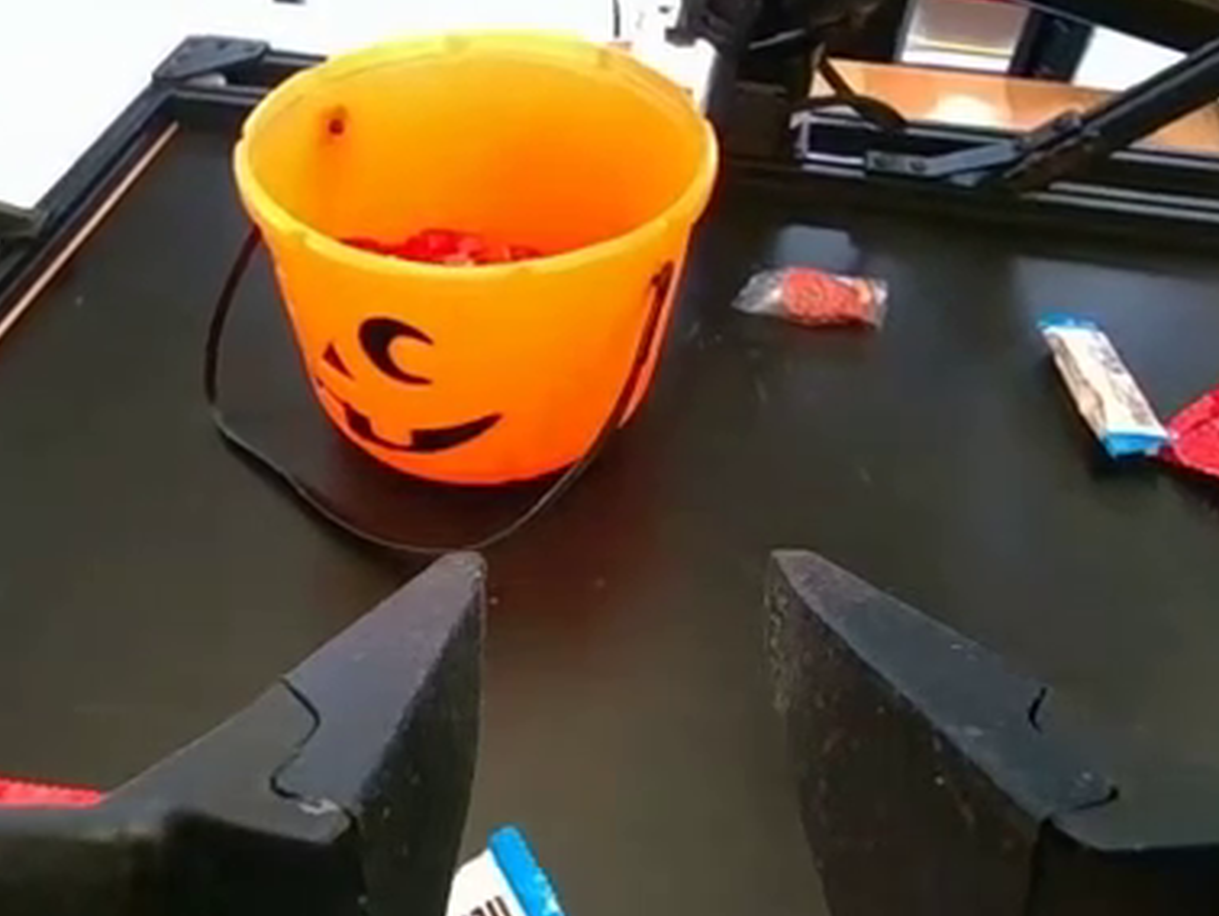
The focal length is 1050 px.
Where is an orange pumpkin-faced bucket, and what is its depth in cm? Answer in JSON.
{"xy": [504, 137], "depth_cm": 46.8}
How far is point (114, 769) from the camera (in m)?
0.360
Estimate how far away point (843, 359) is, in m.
0.501
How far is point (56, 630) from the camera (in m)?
0.399
